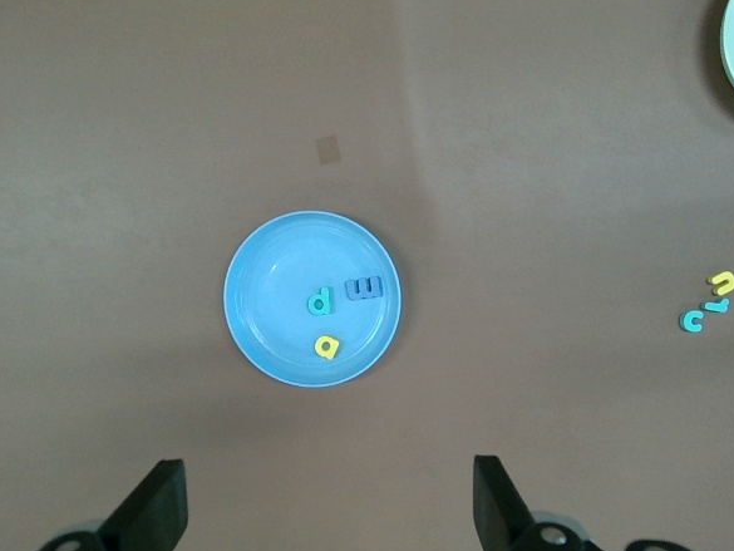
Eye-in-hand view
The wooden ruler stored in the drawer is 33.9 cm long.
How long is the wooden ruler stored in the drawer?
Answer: The wooden ruler is 33.9 cm long.
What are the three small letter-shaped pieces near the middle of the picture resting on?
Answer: A round blue plate.
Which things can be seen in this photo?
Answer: A blue plate, several small colourful letter-shaped pieces, part of a pale rounded object at the edge, and two dark gripper fingers on a greyish-brown surface.
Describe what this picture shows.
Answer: Seen from above, a round blue plate holding three small letter-shaped pieces sits on a greyish-brown surface, with more colourful pieces off to the right and two black gripper fingers at the bottom.
Distance of the spot at pixel [97, 471] from the lens (mm)?
Answer: 583
